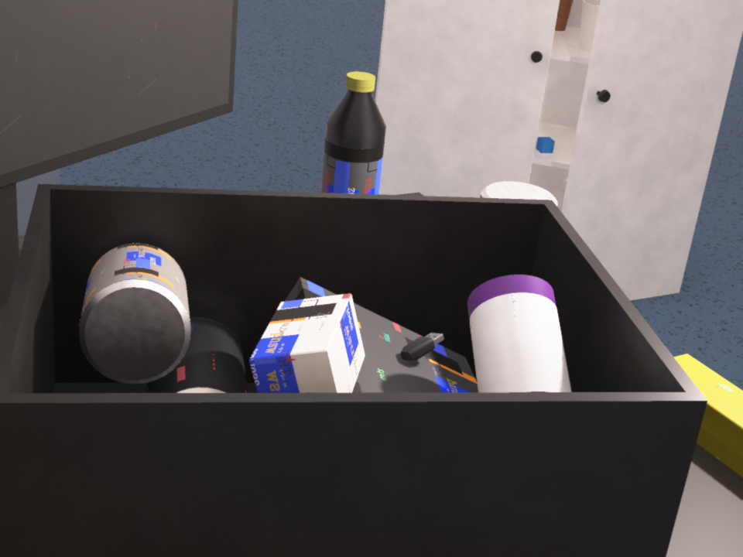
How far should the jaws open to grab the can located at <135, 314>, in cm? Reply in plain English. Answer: Edge to edge, the can located at <135, 314> spans 7.0 centimetres.
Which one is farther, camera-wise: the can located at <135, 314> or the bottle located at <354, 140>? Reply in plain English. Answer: Between the can located at <135, 314> and the bottle located at <354, 140>, the more distant from the lens is the bottle.
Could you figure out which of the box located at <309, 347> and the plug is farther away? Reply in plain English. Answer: Comparing the plug and the box located at <309, 347>, the more distant object is the plug.
